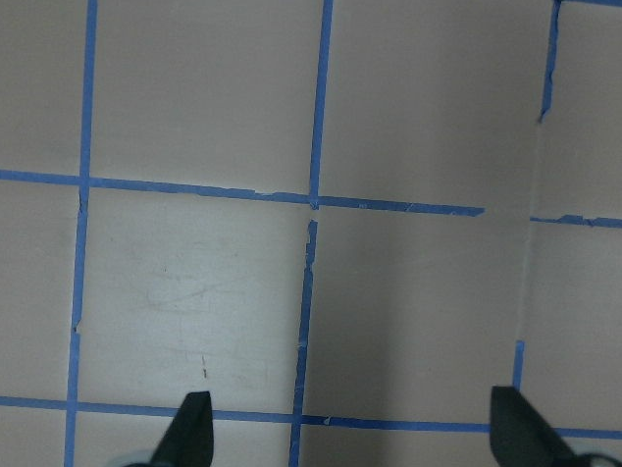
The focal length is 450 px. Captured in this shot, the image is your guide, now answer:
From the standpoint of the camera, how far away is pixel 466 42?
1.593 feet

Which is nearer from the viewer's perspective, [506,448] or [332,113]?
[506,448]

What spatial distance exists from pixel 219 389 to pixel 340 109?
32.9 centimetres

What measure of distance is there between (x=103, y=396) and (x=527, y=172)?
520 millimetres

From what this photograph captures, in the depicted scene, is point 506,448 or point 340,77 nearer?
point 506,448

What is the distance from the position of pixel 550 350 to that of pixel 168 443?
19.86 inches

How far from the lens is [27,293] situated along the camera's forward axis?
0.48 m

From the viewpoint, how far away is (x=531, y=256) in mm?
501

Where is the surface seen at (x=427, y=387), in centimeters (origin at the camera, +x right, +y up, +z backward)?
(12.9, -17.1, -50.4)

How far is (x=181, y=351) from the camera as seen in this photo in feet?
1.61

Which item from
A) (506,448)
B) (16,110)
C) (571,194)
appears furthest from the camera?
(571,194)

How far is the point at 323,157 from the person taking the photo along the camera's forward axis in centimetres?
48.6

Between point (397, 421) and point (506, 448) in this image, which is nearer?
point (506, 448)

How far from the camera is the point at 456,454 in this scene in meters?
0.51

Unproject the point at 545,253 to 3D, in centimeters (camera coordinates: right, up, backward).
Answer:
(26.0, -2.2, -50.2)

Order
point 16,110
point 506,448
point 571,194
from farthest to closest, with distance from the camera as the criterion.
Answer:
point 571,194, point 16,110, point 506,448

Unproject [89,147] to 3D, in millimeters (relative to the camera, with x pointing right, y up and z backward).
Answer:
(-230, 89, -475)

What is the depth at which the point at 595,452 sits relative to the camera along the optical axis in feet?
1.70

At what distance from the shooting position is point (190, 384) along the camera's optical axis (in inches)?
19.41

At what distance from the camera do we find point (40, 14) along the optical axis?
0.47 metres

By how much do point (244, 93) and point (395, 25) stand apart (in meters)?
0.17

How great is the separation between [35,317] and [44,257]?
65mm

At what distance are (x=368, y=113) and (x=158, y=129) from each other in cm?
22.2
